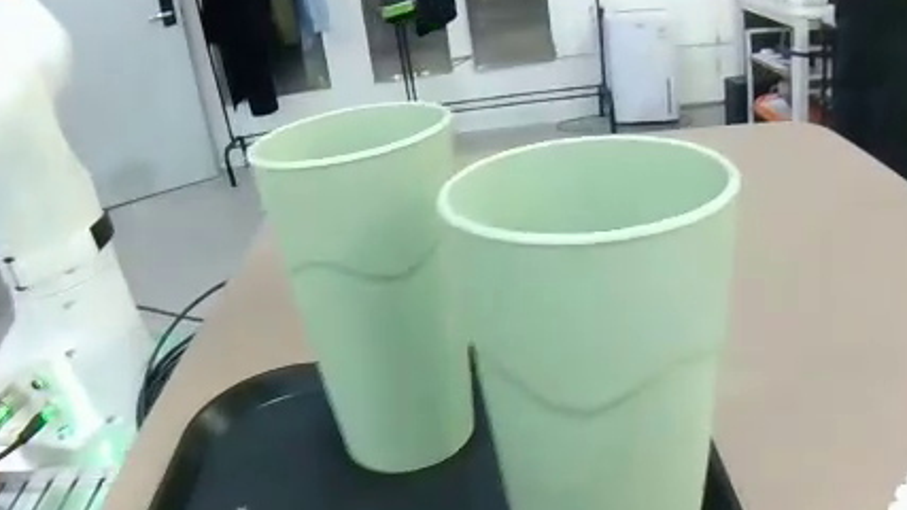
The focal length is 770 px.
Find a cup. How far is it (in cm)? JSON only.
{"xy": [347, 179], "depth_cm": 27.9}
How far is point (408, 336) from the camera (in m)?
0.322
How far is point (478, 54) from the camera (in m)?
3.708
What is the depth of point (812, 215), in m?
0.557
